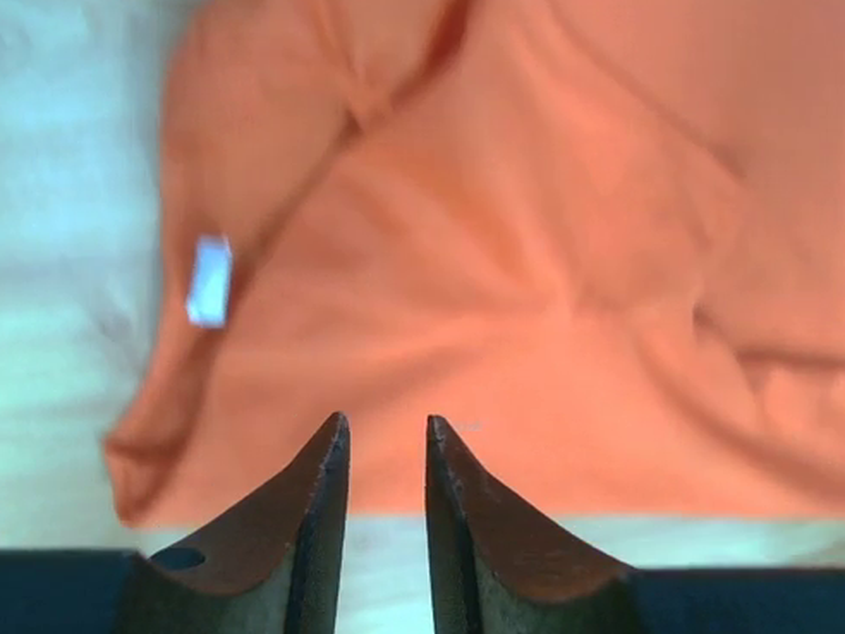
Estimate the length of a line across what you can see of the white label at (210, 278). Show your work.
Actual size ≈ 3.0 cm
Opposite edges: (204, 327), (215, 238)
Size in the image = √((215 − 204)² + (327 − 238)²) = 90 px
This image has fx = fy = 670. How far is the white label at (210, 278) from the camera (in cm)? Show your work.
Depth = focal length × actual size ÷ size in the image = 670 × 3.0 ÷ 90 = 22.3 cm
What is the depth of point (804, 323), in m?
0.32
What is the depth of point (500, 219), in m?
0.25
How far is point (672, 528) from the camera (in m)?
0.38
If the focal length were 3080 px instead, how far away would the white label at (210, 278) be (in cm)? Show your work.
Depth = focal length × actual size ÷ size in the image = 3080 × 3.0 ÷ 90 = 102.7 cm
